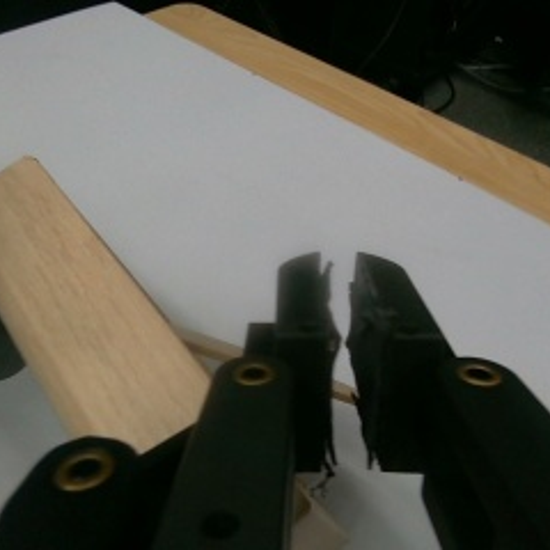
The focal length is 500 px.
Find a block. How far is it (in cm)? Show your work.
Location: (79, 310)
Endpoints: (22, 354), (125, 271)
Size in the image = sqrt((125 - 22)^2 + (354 - 271)^2) = 132 px
Real size ≈ 2.9 cm
Distance = focal length * real size / size in the image = 500 * 2.9 / 132 = 11.0 cm
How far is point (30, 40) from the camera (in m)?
0.441
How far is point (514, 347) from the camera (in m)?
0.257
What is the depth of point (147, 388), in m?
0.088
